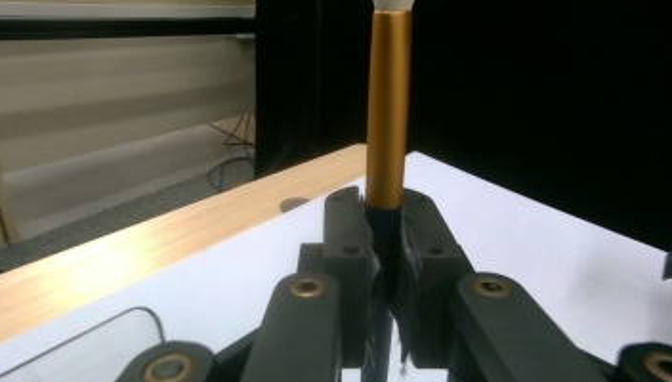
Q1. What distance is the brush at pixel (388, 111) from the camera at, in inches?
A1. 3.4 inches

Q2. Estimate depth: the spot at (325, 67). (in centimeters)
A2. 150.3 centimeters

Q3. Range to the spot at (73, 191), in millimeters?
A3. 1554 millimeters

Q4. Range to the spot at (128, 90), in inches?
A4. 57.3 inches

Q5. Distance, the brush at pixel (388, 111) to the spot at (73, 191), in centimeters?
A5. 177.7 centimeters

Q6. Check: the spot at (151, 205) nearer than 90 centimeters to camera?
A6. nope

